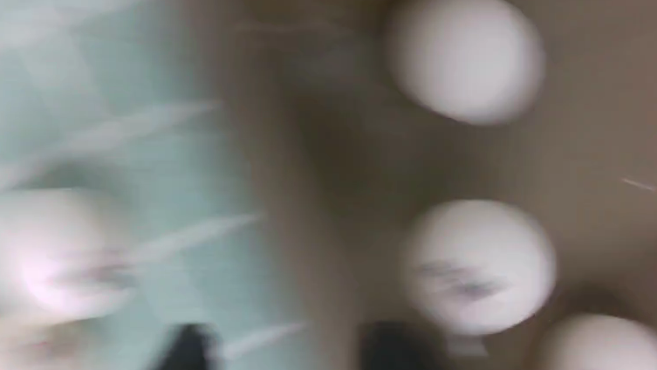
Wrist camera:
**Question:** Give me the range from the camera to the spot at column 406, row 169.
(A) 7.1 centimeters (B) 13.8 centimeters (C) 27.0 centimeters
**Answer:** C

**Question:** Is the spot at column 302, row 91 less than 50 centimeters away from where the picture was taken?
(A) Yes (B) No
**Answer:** A

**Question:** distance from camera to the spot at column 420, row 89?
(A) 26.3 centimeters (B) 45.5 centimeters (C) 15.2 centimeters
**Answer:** A

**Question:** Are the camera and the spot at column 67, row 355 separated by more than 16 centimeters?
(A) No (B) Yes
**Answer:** B

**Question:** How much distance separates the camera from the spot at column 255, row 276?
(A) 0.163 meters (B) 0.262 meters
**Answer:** B

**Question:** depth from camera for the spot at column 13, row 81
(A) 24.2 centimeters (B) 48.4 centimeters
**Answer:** A

